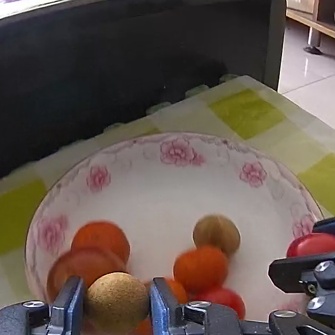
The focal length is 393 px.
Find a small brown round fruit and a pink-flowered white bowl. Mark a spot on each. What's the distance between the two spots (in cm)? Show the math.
Small brown round fruit: pixel (118, 301), depth ≈ 13.8 cm
Pink-flowered white bowl: pixel (173, 178), depth ≈ 28.1 cm
Offset in the image plane ≈ 6.5 cm
Depth offset = 28.1 - 13.8 = 14.3 cm
Total distance = √(offset in the image plane² + depth offset²) = √(6.5² + 14.3²) = 15.7 cm
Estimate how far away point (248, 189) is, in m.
0.26
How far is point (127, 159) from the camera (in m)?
0.28
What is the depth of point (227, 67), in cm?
38.0
